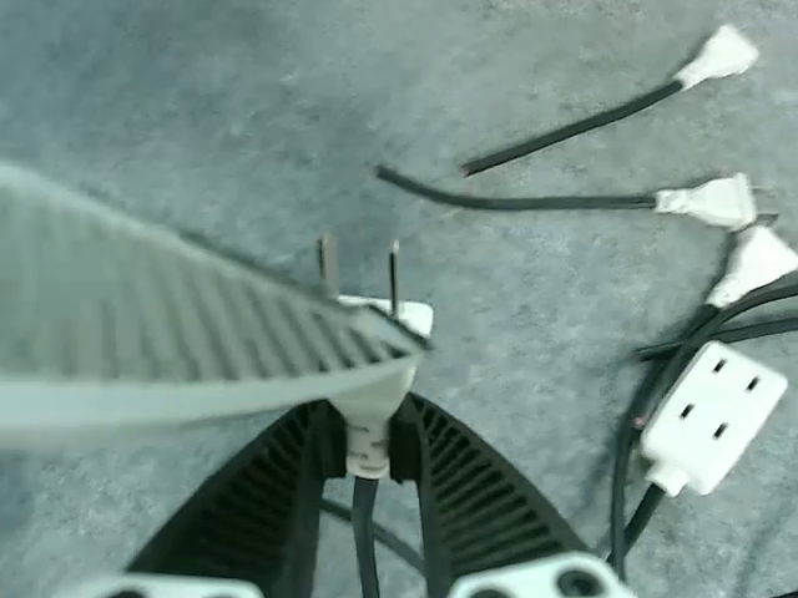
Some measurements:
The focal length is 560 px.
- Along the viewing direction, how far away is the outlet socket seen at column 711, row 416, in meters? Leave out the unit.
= 0.199
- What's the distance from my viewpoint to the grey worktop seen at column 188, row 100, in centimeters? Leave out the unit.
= 24.4
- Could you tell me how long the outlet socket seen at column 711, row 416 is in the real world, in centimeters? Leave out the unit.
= 5.7
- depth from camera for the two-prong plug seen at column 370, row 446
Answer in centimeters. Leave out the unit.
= 12.0
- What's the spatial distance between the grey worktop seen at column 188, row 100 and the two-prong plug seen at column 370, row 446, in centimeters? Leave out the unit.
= 19.2
